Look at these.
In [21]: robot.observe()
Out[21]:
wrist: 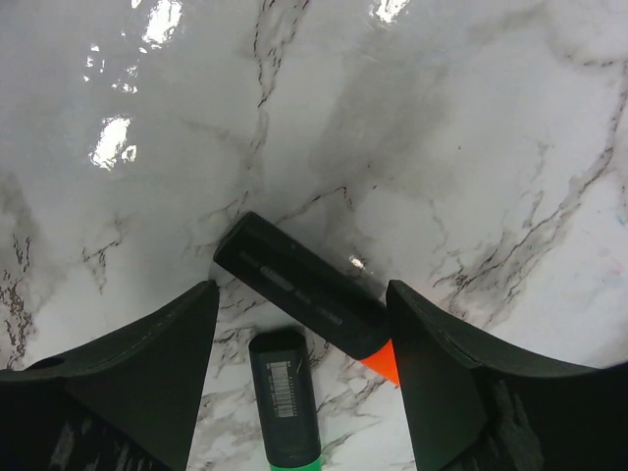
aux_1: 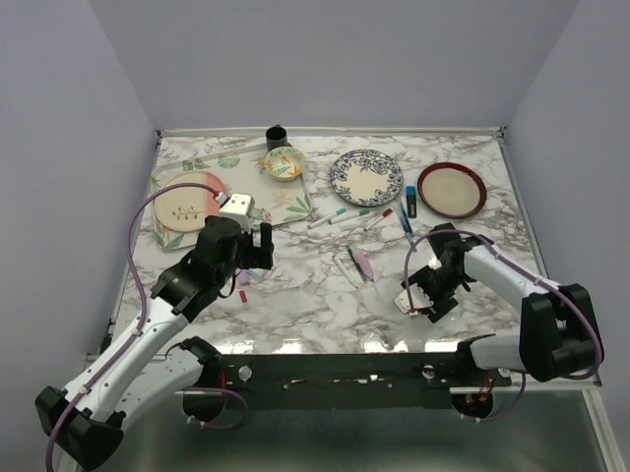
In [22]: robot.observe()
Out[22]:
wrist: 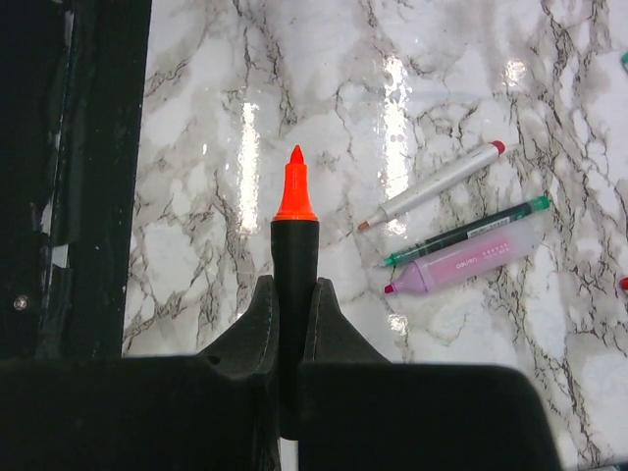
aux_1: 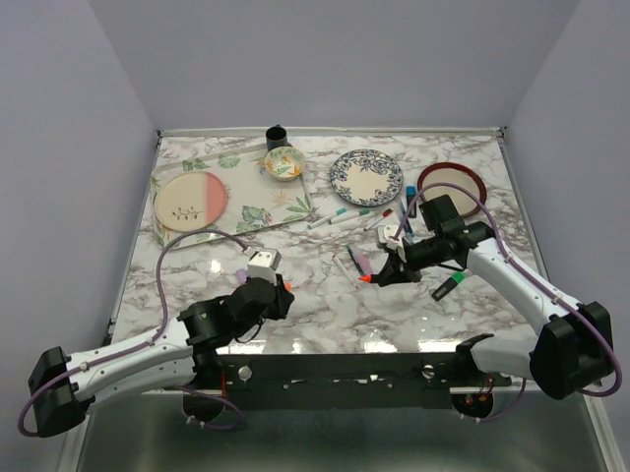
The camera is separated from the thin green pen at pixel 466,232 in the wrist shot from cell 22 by 25.4 cm.
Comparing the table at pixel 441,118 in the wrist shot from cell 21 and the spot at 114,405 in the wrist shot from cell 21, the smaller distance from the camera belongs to the spot at 114,405 in the wrist shot from cell 21.
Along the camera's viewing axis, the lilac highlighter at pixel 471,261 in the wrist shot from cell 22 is 24.6 cm out.
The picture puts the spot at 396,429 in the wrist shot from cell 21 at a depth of 20.5 cm.
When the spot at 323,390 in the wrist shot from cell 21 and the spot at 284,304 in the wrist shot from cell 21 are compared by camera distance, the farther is the spot at 323,390 in the wrist shot from cell 21.
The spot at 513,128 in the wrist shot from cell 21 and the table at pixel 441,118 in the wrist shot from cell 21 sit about 2.7 cm from each other.
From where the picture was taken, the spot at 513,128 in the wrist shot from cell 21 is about 13.2 cm away.
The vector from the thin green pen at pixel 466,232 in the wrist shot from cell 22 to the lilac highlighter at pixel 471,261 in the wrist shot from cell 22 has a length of 2.0 cm.
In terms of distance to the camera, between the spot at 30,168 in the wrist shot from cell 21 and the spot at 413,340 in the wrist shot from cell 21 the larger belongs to the spot at 30,168 in the wrist shot from cell 21.
